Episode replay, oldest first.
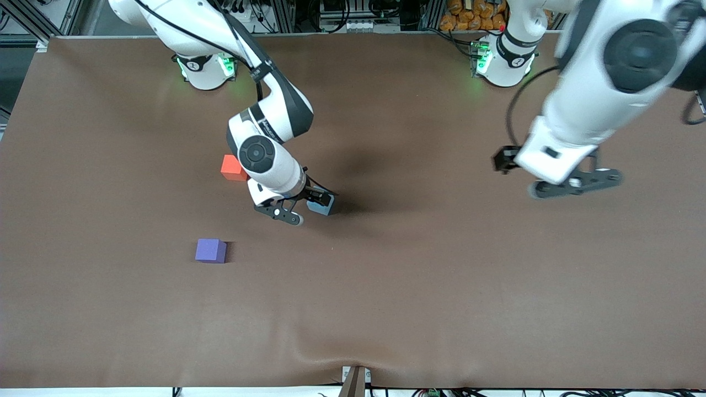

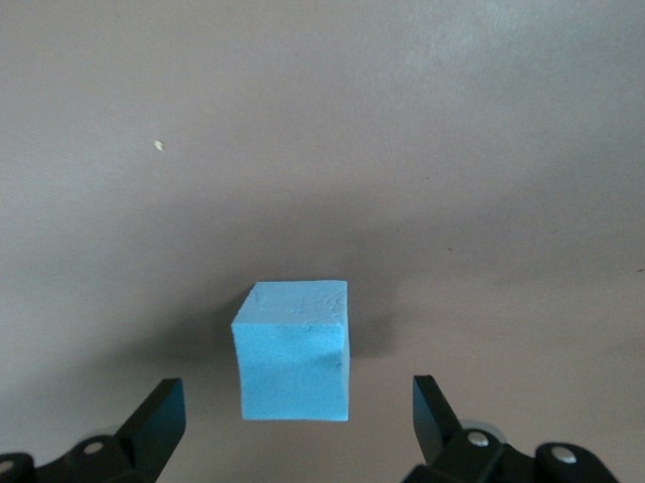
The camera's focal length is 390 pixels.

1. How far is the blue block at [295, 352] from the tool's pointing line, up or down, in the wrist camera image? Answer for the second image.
0.4 cm up.
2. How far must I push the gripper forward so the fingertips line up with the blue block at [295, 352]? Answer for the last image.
2.4 cm.
